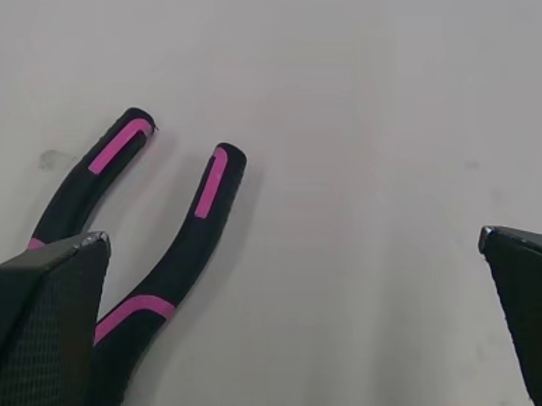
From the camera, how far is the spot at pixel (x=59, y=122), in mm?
Approximately 211 millimeters.
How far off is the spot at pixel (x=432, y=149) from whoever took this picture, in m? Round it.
Approximately 0.22 meters.
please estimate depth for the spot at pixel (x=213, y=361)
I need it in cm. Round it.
Approximately 17 centimeters.
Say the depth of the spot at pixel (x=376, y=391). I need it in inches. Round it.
Approximately 7 inches.
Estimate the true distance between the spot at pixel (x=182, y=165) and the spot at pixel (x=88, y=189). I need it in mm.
Approximately 39 millimeters.
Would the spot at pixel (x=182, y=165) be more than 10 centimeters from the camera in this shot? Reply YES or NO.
YES.
